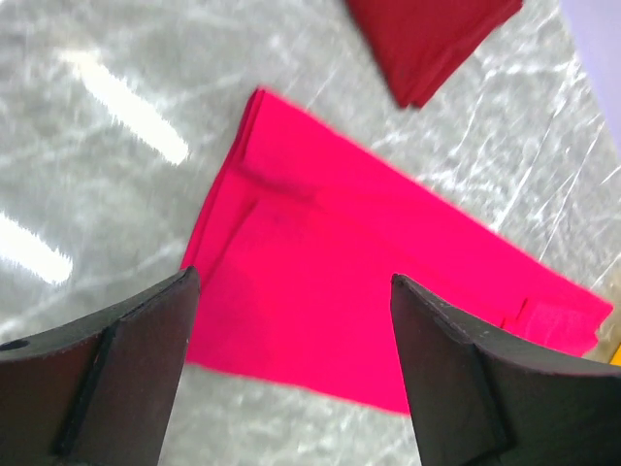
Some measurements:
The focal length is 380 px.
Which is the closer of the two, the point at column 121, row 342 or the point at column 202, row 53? the point at column 121, row 342
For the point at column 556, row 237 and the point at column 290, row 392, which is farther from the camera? the point at column 556, row 237
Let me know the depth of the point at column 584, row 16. 47.5 cm
